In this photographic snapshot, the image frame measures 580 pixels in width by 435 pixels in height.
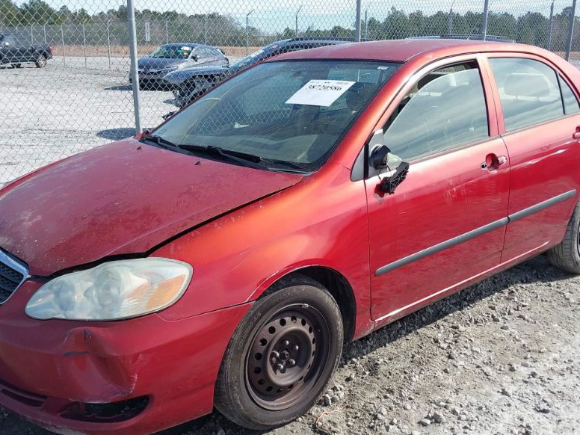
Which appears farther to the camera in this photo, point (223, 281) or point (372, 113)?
point (372, 113)

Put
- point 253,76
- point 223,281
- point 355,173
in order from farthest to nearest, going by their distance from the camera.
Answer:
point 253,76 → point 355,173 → point 223,281

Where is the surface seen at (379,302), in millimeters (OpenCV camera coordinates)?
(460, 438, 3000)

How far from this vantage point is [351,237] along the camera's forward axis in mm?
2744

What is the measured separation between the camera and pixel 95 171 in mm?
3094

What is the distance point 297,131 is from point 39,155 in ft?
21.9

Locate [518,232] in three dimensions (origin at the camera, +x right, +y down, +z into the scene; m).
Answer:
(1.46, 0.10, 3.72)

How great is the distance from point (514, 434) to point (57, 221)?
2.29 meters

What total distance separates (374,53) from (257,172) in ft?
3.92

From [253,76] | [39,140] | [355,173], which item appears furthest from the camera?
[39,140]

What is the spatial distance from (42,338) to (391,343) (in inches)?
81.6

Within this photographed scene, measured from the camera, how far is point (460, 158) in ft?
10.7

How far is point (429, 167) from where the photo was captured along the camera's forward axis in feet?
10.2

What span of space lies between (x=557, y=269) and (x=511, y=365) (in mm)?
1642

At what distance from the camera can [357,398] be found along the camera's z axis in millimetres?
2969

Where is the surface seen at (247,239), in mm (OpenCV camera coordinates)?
(-175, 92, 2421)

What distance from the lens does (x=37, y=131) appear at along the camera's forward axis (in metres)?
11.1

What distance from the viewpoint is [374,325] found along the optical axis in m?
3.04

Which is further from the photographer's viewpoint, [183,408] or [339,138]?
[339,138]

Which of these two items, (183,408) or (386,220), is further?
(386,220)

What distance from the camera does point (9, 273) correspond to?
245 centimetres

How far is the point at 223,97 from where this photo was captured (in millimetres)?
3854

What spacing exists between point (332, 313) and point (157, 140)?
1628 millimetres
